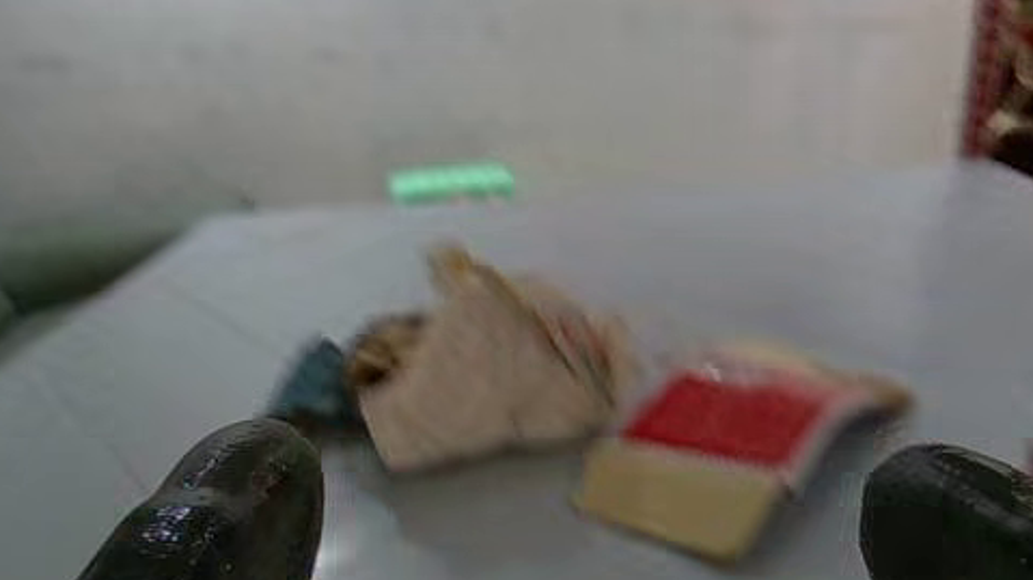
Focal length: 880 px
Input: Would you mind estimating how wide the beige paper is (mm)? Roughly is fine.
Output: Just about 120 millimetres.
Input: what is distance of the beige paper to the camera
Give it in mm. Roughly is fine.
Output: Around 361 millimetres.
